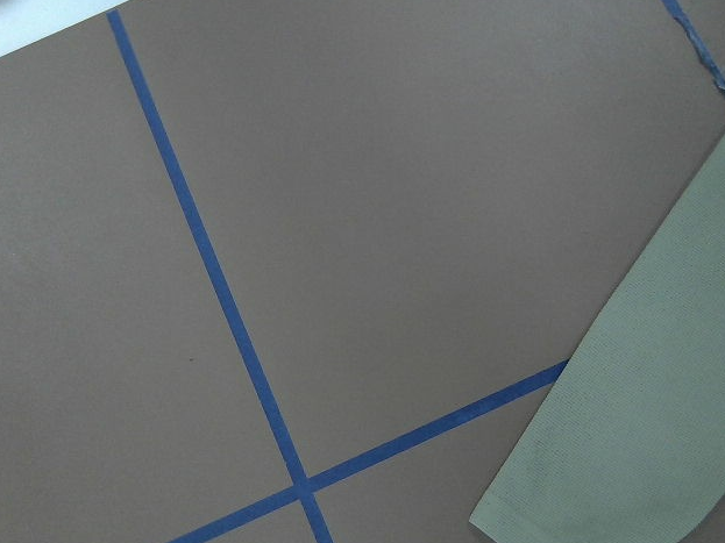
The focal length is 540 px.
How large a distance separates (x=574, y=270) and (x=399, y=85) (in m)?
0.189

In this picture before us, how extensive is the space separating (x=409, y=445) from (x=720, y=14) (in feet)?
1.320

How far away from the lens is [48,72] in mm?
429

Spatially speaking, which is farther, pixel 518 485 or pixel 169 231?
pixel 169 231

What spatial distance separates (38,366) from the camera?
391 mm

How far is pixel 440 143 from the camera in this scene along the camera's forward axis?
405mm

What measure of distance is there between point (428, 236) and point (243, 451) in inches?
7.88

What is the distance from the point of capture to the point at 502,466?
1.195 ft

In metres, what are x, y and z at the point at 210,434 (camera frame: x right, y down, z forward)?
(-0.106, 0.114, 0.378)

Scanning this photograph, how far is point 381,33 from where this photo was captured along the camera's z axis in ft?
1.385

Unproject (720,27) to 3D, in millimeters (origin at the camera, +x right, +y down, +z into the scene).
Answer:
(274, -187, 410)

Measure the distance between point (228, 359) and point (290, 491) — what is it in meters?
0.100

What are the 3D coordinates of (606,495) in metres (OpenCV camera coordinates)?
(0.163, 0.150, 0.359)

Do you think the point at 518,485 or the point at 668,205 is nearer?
the point at 518,485

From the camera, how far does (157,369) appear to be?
0.387 m

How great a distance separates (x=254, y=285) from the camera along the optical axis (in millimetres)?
394

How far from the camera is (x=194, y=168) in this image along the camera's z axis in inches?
16.19

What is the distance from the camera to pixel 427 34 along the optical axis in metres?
0.420

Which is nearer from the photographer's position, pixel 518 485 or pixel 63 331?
pixel 518 485

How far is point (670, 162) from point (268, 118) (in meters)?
0.301

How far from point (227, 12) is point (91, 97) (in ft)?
0.413
